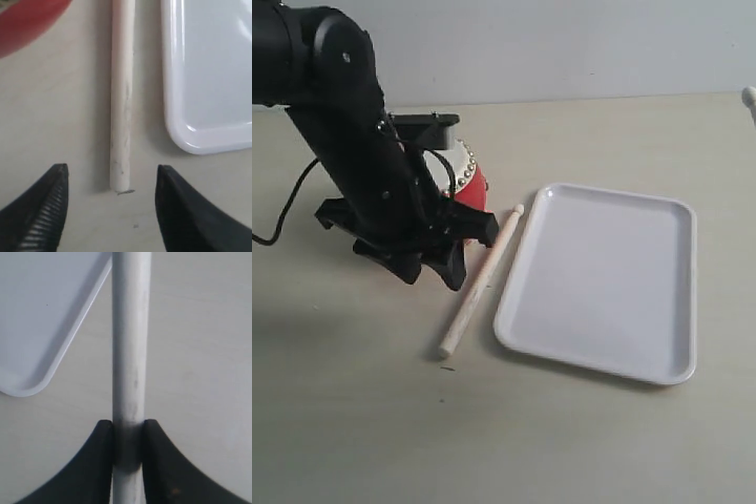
> How much distance lies between the loose drumstick at <122, 94> and the tray at <229, 69>, point to point?
approx. 8.0 cm
> What's the camera's distance to the spot at pixel <11, 76>?
approx. 16.0 cm
> What distance separates the tray at <229, 69> from the camera?
approx. 18.9 cm
> depth from camera for the loose drumstick at <122, 94>
approx. 17.5 cm
> Is distance camera to the spot at pixel <176, 136> smaller than 12 cm?
no
> How far from the camera would you say the spot at pixel <40, 172> is?
approx. 18.2 cm
